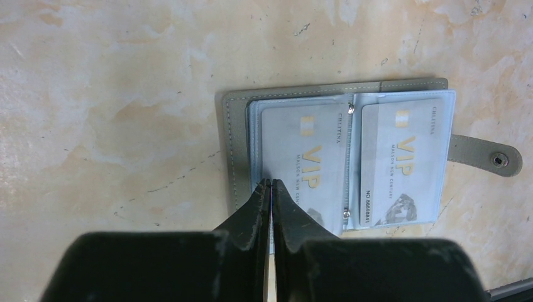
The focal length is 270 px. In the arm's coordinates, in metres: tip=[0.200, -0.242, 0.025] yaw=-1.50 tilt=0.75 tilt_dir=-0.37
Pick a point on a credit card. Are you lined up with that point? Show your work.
Credit card: at (406, 129)
Spot straight below the gripper: (261, 178)
Gap right in the image ≈ 0.092 m
Gap up in the image ≈ 0.029 m
Image right, in the arm's axes = (cos(yaw), sin(yaw)) = (cos(-1.50), sin(-1.50)) = (0.071, -0.997)
Image up, in the arm's axes = (-sin(yaw), cos(yaw)) = (0.997, 0.071)
Move = gap right × image right + gap up × image up = 0.092 × (0.071, -0.997) + 0.029 × (0.997, 0.071) = (0.035, -0.090) m
Target = tip + move = (0.200, -0.242) + (0.035, -0.090) = (0.235, -0.332) m
Distance to move = √(0.035² + (-0.090)²) = 0.097 m
Lined up (within 0.02 m)? 0.097 ≥ 0.02, so no
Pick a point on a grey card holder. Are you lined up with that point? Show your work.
Grey card holder: at (487, 155)
Spot straight below the gripper: (261, 178)
Gap right in the image ≈ 0.148 m
Gap up in the image ≈ 0.011 m
Image right, in the arm's axes = (cos(yaw), sin(yaw)) = (cos(-1.50), sin(-1.50)) = (0.071, -0.997)
Image up, in the arm's axes = (-sin(yaw), cos(yaw)) = (0.997, 0.071)
Move = gap right × image right + gap up × image up = 0.148 × (0.071, -0.997) + 0.011 × (0.997, 0.071) = (0.021, -0.147) m
Target = tip + move = (0.200, -0.242) + (0.021, -0.147) = (0.221, -0.389) m
Distance to move = √(0.021² + (-0.147)²) = 0.148 m
Lined up (within 0.02 m)? 0.148 ≥ 0.02, so no
